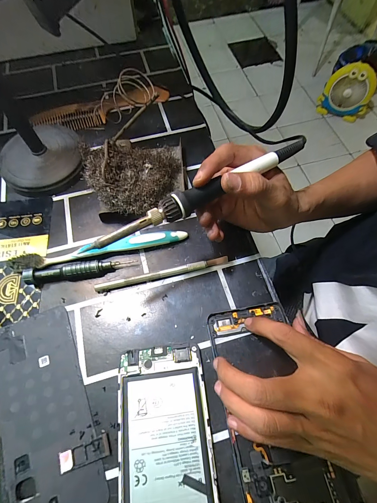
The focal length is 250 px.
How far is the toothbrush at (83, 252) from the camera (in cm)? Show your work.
Edge pixels: (6, 266), (187, 232)
Actual size across the view: about 19.8 cm
Size in pixels = sqrt((187 - 6)^2 + (266 - 232)^2) = 184 px
Depth = focal length * actual size / size in pixels = 250 * 19.8 / 184 = 26.9 cm
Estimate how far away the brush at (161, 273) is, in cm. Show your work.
Edge pixels: (94, 289), (227, 259)
Actual size across the view: about 14.3 cm
Size in pixels = sqrt((227 - 94)^2 + (289 - 259)^2) = 136 px
Depth = focal length * actual size / size in pixels = 250 * 14.3 / 136 = 26.3 cm
